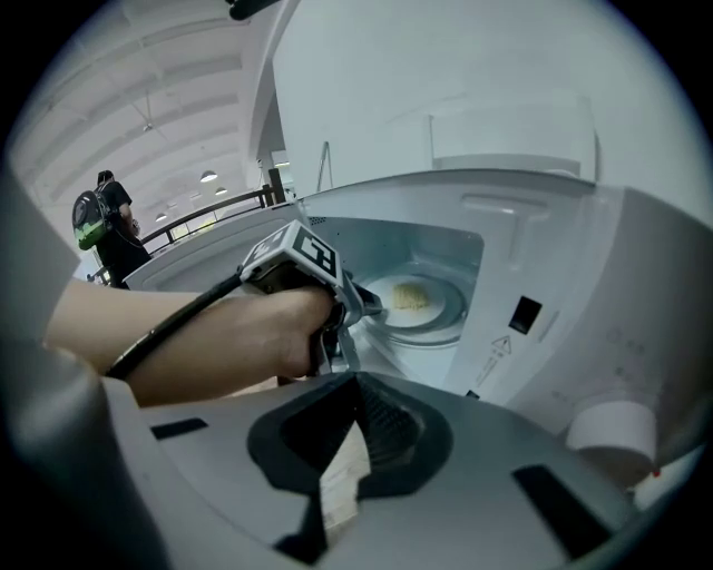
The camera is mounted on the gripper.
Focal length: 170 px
[request] Quick one: the food at (409, 295) or point (233, 188), which is farther out from the camera?
[reply] That would be point (233, 188).
[request] Estimate the distance from the camera to point (237, 218). [metres]
[reply] Roughly 0.23 m from the viewpoint.
[request] 0.2 m: is point (360, 220) farther than that from the camera? Answer yes or no.
[reply] Yes.
[request] Depth to point (484, 327), please. [metres]
[reply] That's 0.09 m.
[request] Point (323, 165) — depth in metres?
[reply] 0.74 m.
[request] Is point (322, 345) nearer to the camera than point (235, 220), or the other way round?
[reply] Point (322, 345) is closer.
[request] Using depth, how far is the food at (409, 295) from point (233, 188) in metres?
[reply] Around 6.15 m, point to point.
[request] how far is point (360, 220) from point (235, 220) in real life
[metres]
[reply] That's roughly 0.25 m.
